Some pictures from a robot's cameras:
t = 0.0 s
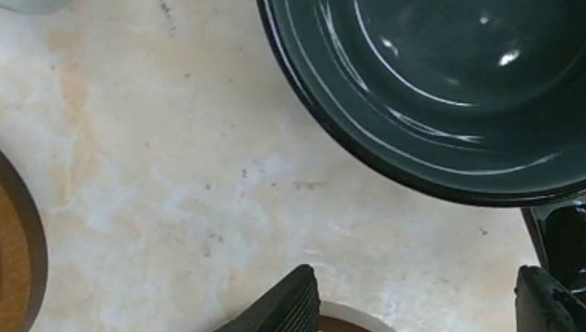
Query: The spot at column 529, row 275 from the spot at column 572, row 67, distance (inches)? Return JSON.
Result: {"answer_in": 3.1}
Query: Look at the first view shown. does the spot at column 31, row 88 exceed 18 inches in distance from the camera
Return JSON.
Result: {"answer": false}
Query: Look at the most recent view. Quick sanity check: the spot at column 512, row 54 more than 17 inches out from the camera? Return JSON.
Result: {"answer": false}
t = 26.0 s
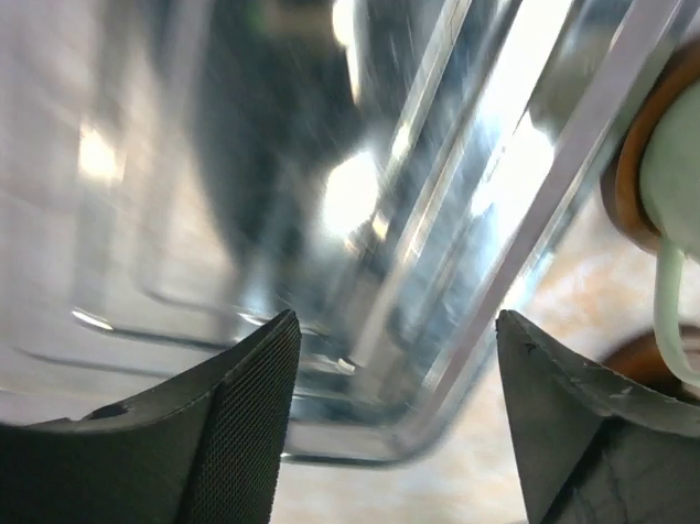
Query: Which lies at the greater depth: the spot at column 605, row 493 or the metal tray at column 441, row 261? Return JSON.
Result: {"answer": "metal tray at column 441, row 261"}
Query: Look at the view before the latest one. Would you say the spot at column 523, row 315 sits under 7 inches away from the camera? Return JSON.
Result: {"answer": true}
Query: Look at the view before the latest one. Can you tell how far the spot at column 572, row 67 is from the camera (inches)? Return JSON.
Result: {"answer_in": 7.1}
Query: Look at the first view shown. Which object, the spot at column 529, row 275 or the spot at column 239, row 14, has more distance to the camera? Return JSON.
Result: {"answer": "spot at column 239, row 14"}
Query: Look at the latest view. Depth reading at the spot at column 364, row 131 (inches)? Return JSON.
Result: {"answer_in": 7.4}
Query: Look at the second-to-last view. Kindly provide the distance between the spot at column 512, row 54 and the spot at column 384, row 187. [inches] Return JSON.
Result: {"answer_in": 2.4}
